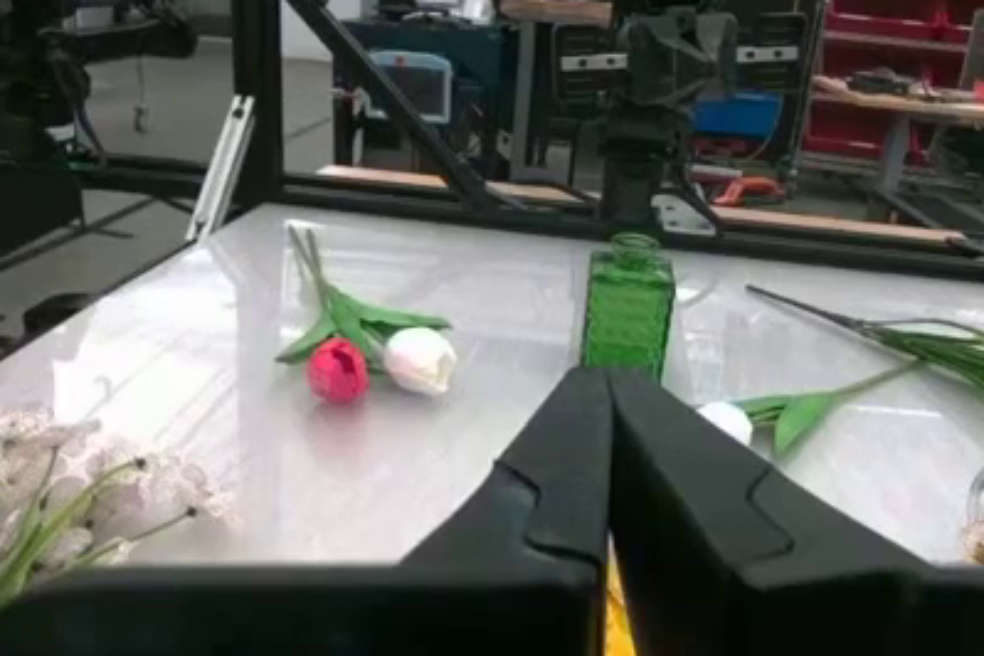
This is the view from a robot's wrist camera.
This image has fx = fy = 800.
Suppose you drive the end effector forward by 30 inches. Would you still come up short of the white tulip at pixel (420, 356)?
a: No
b: Yes
a
Should you shift left or right to be lined up with the white tulip at pixel (420, 356)?
a: right
b: left
b
